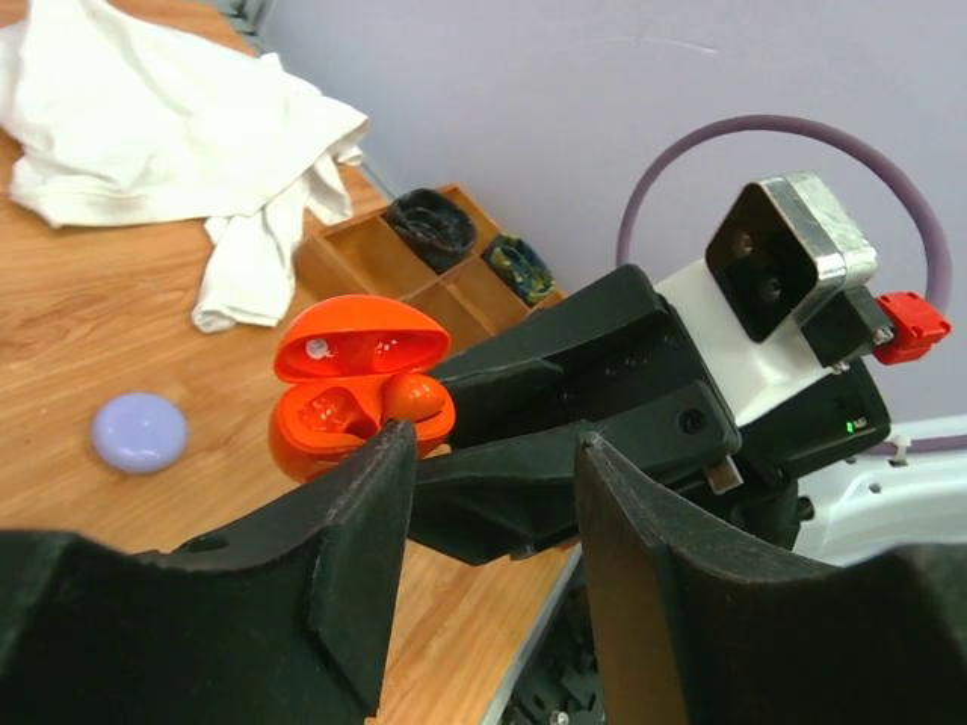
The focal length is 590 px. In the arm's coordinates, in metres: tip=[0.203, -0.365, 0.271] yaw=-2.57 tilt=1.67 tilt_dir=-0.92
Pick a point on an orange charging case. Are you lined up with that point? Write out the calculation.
Orange charging case: at (354, 355)
Where the gripper would land if it went straight down: (436, 488)
Error right in the picture ≈ -0.037 m
Error up in the picture ≈ 0.016 m
Picture right, in the arm's axes = (cos(yaw), sin(yaw)) = (cos(-2.57), sin(-2.57)) = (-0.841, -0.541)
Picture up, in the arm's axes = (-sin(yaw), cos(yaw)) = (0.541, -0.841)
Move = error right × picture right + error up × picture up = -0.037 × (-0.841, -0.541) + 0.016 × (0.541, -0.841) = (0.040, 0.007) m
Goal = tip + move = (0.203, -0.365) + (0.040, 0.007) = (0.243, -0.358) m
Length of the move = √(0.040² + 0.007²) = 0.041 m
Lined up (within 0.02 m)? 0.041 ≥ 0.02, so no
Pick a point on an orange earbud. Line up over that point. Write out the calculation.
Orange earbud: at (414, 396)
Where the gripper would land if it went straight down: (436, 488)
Error right in the picture ≈ -0.020 m
Error up in the picture ≈ 0.010 m
Picture right, in the arm's axes = (cos(yaw), sin(yaw)) = (cos(-2.57), sin(-2.57)) = (-0.841, -0.541)
Picture up, in the arm's axes = (-sin(yaw), cos(yaw)) = (0.541, -0.841)
Move = error right × picture right + error up × picture up = -0.020 × (-0.841, -0.541) + 0.010 × (0.541, -0.841) = (0.022, 0.002) m
Goal = tip + move = (0.203, -0.365) + (0.022, 0.002) = (0.225, -0.363) m
Length of the move = √(0.022² + 0.002²) = 0.022 m
Lined up already (within 0.02 m)? 0.022 ≥ 0.02, so no
